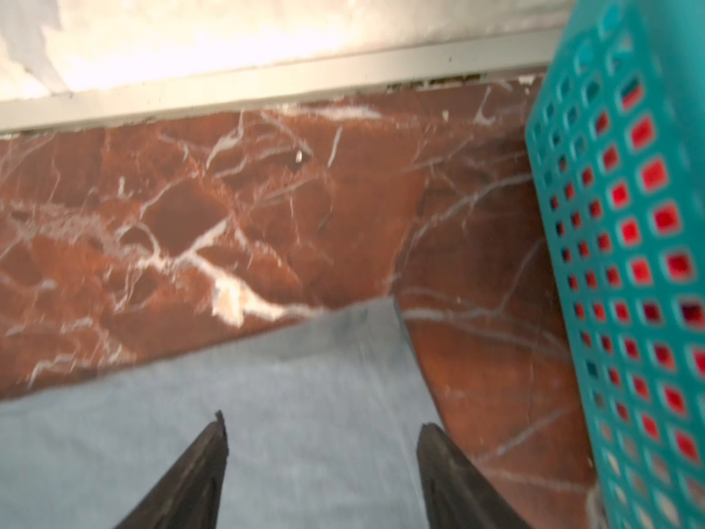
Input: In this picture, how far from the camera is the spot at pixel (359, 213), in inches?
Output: Around 6.2 in.
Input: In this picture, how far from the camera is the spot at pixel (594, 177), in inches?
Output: Around 4.2 in.
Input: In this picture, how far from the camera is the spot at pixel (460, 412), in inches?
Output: Around 5.6 in.
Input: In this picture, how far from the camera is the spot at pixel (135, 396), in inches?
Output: Around 5.5 in.
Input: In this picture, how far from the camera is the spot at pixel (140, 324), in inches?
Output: Around 5.7 in.
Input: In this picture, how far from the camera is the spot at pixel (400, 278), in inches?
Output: Around 6.0 in.
